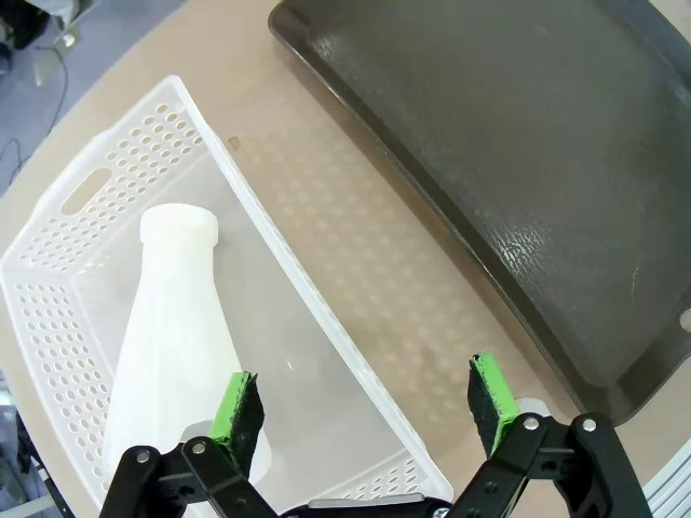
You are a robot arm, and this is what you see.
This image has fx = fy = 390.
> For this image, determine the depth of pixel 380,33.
26.8 cm
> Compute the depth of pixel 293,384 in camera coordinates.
25.1 cm
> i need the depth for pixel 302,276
18.1 cm
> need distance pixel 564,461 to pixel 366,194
20.4 cm
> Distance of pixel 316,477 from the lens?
24.1 cm
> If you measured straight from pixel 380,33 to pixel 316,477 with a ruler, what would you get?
33.0 cm
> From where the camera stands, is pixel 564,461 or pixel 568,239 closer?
pixel 564,461
